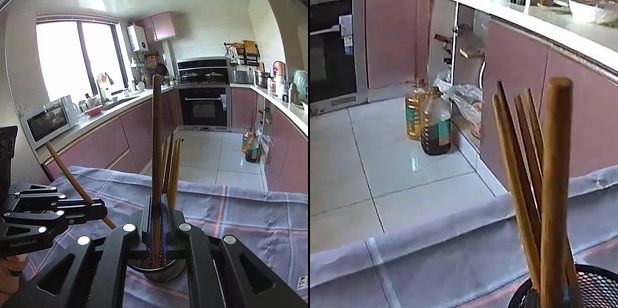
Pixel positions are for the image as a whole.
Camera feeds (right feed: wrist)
1. Which is closer to where the photo was taken from, pixel <342, 9> or pixel <428, 173>?
pixel <428, 173>
2. the depth at pixel <317, 209>? I need it in feet.
4.9 ft
3. Is pixel <338, 136> out past 8.5 ft from the camera?
nope
